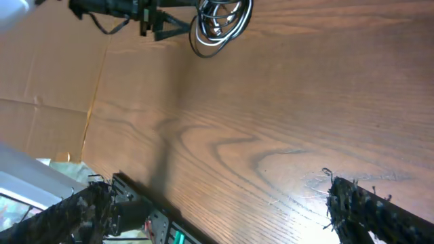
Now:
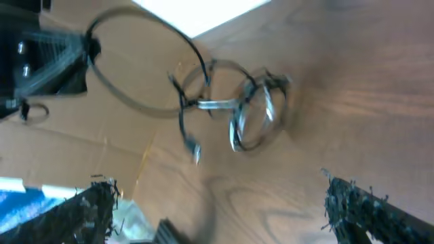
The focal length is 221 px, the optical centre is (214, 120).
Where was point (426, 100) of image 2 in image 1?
[357, 9]
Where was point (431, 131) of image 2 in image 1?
[360, 38]
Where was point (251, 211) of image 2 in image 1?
[202, 146]
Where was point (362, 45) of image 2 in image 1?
out of view
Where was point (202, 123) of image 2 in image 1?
[146, 67]
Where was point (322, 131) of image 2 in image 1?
[265, 55]
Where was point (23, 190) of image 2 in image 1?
out of view
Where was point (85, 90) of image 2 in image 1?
moved
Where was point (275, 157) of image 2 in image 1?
[222, 89]
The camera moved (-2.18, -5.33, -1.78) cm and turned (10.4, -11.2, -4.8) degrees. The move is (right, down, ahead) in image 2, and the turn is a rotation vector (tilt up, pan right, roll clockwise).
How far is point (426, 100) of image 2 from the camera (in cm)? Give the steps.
In image 1: (357, 9)
Lens distortion: small
Without the rotation = (357, 9) rotated by (-10.4, 11.2, 4.8) degrees = (422, 57)
Shift in y = 57 - 100 = -43 px
Pixels from centre = 57 - 120 = -63 px
Depth = (focal length · move down - pixels from centre · move ahead) / shift = (221 · (-5.33) - (-63) · (-1.78)) / (-43) = (-1177.93 - 112.14) / (-43) = -1290.07 / (-43) = 30.0 cm
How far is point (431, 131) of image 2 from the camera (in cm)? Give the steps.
In image 1: (360, 38)
Lens distortion: small
Without the rotation = (360, 38) rotated by (-10.4, 11.2, 4.8) degrees = (428, 87)
Shift in y = 87 - 131 = -44 px
Pixels from centre = 87 - 120 = -33 px
Depth = (focal length · move down - pixels from centre · move ahead) / shift = (221 · (-5.33) - (-33) · (-1.78)) / (-44) = (-1177.93 - 58.74) / (-44) = -1236.67 / (-44) = 28.1 cm
